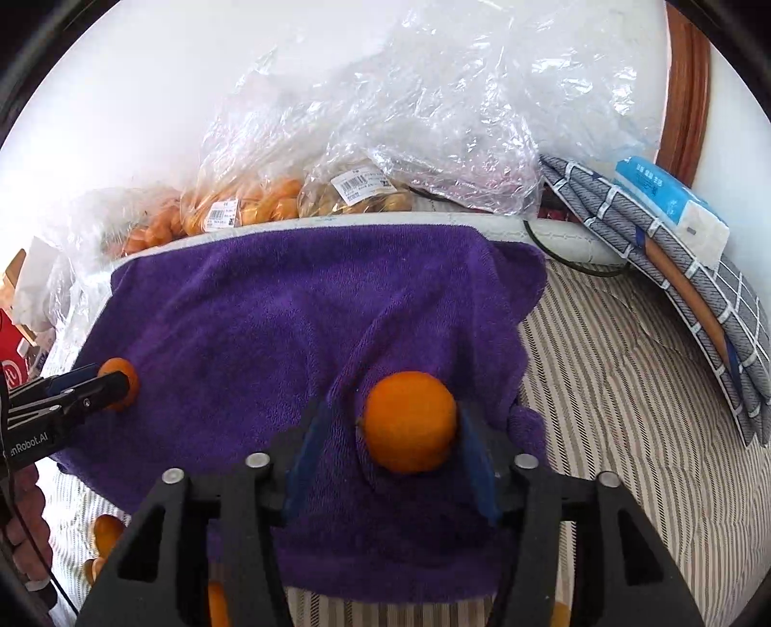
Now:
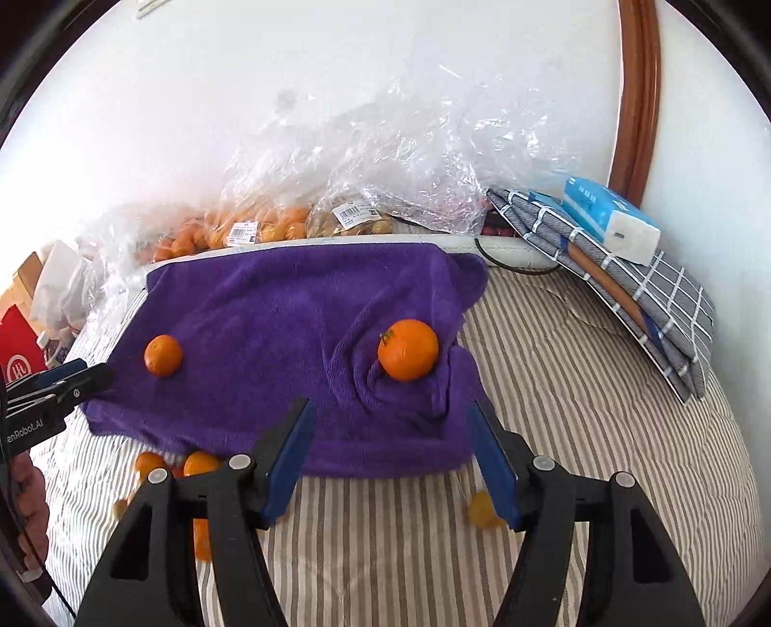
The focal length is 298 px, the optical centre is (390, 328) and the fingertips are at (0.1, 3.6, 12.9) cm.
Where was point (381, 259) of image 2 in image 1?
[397, 247]
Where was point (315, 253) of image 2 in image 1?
[306, 239]
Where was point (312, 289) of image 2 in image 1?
[301, 290]
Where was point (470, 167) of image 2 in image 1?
[523, 123]
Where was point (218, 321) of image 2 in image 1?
[182, 336]
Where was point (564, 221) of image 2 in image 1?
[641, 207]
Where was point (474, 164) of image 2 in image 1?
[528, 119]
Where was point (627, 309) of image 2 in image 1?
[708, 331]
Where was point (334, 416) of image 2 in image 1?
[327, 499]
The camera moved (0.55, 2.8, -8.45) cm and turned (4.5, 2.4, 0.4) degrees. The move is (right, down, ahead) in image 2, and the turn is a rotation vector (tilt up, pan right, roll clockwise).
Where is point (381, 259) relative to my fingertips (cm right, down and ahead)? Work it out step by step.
In image 1: (397, 247)
Lens distortion: small
With the camera's turn undone = (397, 247) rotated by (-4.5, -2.4, -0.4) degrees = (384, 272)
Shift in y = 272 - 259 = 13 px
Pixels from centre = 272 - 328 = -56 px
Depth = (focal length · move down - pixels from centre · move ahead) / shift = (298 · 2.8 - (-56) · (-8.45)) / 13 = (834.4 - 473.2) / 13 = 361.2 / 13 = 27.8 cm
Right of the camera ≈ -0.9 cm
Down from the camera ≈ -6.6 cm
From the fingertips = (right, down, depth) - fingertips = (-0.9, -6.6, 27.8) - (0.1, 3.6, 12.9) = (-1.0, -10.2, 14.9) cm
Between the fingers? no
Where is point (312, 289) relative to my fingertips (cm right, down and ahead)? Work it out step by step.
In image 1: (301, 290)
Lens distortion: small
With the camera's turn undone = (301, 290) rotated by (-4.5, -2.4, -0.4) degrees = (288, 314)
Shift in y = 314 - 289 = 25 px
Pixels from centre = 314 - 328 = -14 px
Depth = (focal length · move down - pixels from centre · move ahead) / shift = (298 · 2.8 - (-14) · (-8.45)) / 25 = (834.4 - 118.3) / 25 = 716.1 / 25 = 28.6 cm
Right of the camera ≈ -7.8 cm
Down from the camera ≈ -3.8 cm
From the fingertips = (right, down, depth) - fingertips = (-7.8, -3.8, 28.6) - (0.1, 3.6, 12.9) = (-7.9, -7.4, 15.7) cm
Between the fingers? no
